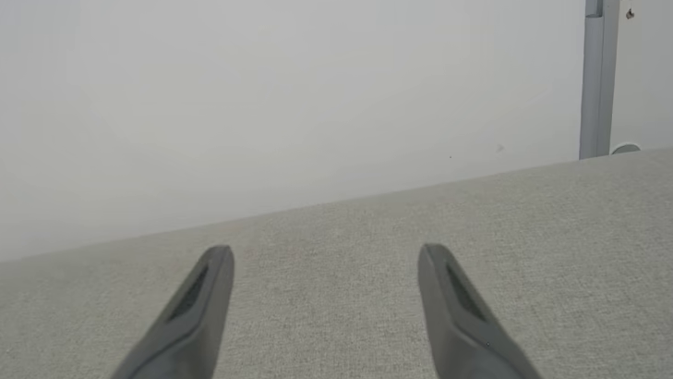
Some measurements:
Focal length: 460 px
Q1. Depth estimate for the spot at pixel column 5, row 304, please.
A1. 419 mm.

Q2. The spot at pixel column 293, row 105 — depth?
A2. 589 mm.

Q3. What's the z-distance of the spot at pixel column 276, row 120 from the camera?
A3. 598 mm.

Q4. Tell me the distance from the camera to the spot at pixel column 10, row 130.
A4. 597 mm.

